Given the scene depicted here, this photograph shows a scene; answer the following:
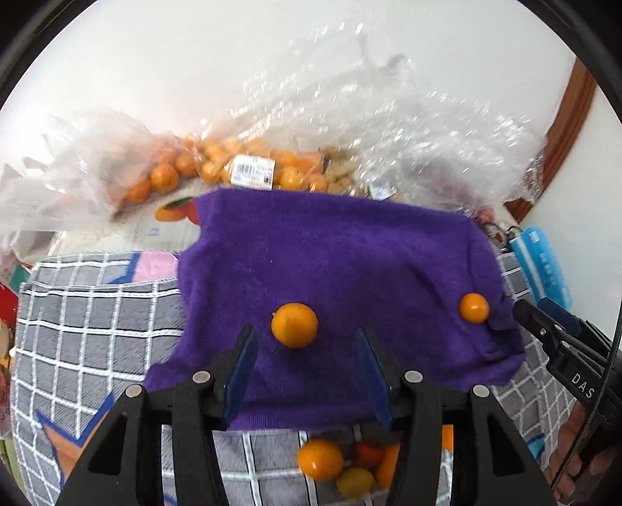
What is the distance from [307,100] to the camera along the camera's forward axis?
230mm

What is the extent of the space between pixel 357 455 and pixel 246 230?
0.703ft

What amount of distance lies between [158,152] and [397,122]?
30.6cm

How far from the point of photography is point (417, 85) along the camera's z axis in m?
0.220

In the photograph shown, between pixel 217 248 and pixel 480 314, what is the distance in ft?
0.887

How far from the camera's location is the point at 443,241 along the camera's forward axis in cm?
27.8

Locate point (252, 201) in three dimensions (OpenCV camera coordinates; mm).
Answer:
(-55, -69, 227)

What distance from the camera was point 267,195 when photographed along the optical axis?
0.231m

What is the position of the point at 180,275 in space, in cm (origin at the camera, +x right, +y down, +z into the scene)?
(-10.2, 0.4, 17.5)

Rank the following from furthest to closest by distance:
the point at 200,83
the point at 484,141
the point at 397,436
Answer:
the point at 200,83 > the point at 484,141 > the point at 397,436

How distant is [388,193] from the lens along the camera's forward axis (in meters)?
0.270

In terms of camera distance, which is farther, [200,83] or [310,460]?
[200,83]

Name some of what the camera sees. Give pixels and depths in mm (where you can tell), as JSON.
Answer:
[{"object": "purple towel", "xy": [342, 257], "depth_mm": 241}, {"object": "checked cloth", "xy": [93, 319]}, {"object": "round orange", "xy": [294, 325], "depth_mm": 167}]

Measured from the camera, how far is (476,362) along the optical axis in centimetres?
19.2

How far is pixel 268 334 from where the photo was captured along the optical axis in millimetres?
182

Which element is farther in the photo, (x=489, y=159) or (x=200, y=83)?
(x=200, y=83)

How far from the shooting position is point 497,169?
20.9 centimetres

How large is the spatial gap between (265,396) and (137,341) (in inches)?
4.73
